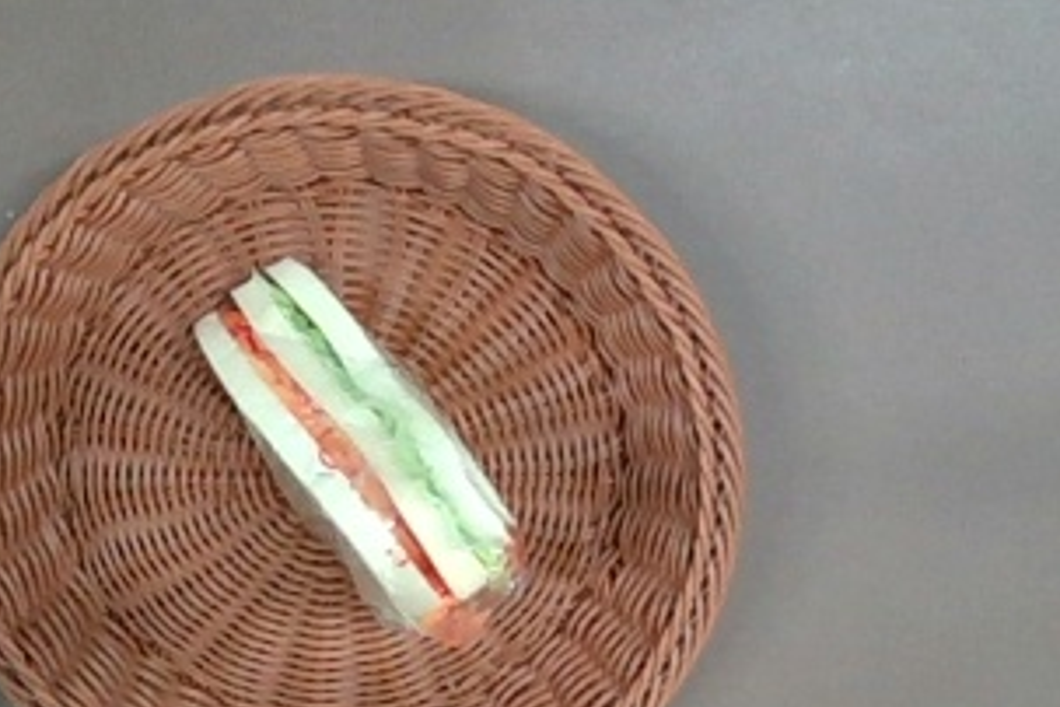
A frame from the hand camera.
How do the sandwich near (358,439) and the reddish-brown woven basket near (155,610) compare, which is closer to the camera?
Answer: The sandwich.
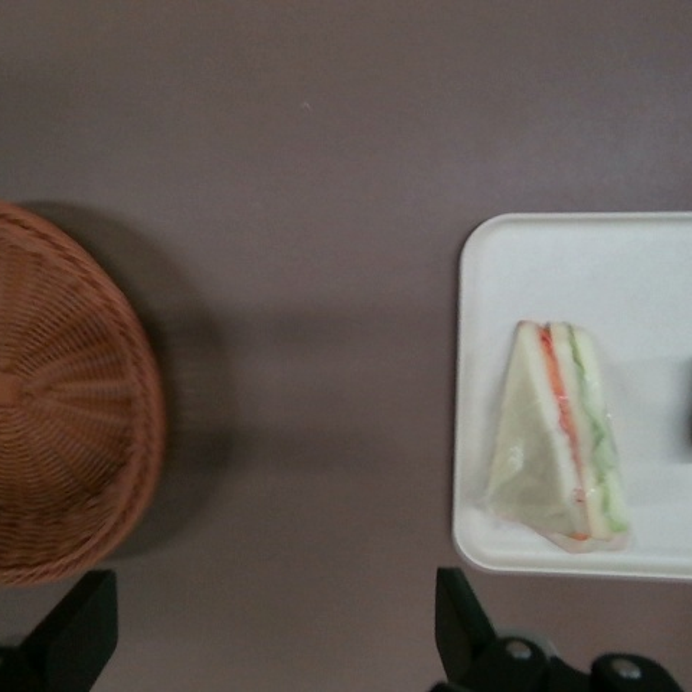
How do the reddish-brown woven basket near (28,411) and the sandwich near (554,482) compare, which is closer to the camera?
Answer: The sandwich.
